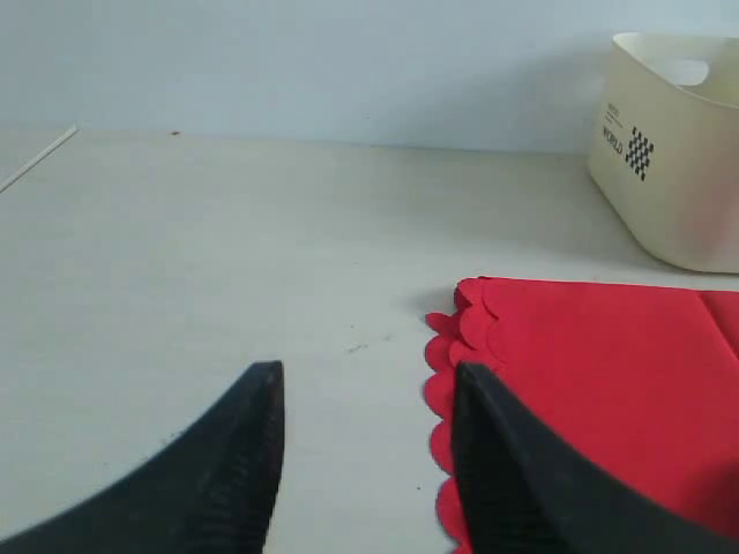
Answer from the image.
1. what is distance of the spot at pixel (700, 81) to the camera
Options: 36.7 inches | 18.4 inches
18.4 inches
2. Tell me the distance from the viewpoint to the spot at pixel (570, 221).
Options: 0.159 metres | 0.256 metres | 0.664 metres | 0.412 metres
0.412 metres
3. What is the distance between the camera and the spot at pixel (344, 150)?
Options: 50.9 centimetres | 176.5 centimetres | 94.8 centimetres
50.9 centimetres
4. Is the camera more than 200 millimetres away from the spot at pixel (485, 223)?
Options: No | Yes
Yes
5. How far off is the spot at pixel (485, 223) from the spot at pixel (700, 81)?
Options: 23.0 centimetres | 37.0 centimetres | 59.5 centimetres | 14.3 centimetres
23.0 centimetres
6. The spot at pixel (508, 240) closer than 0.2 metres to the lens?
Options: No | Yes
No
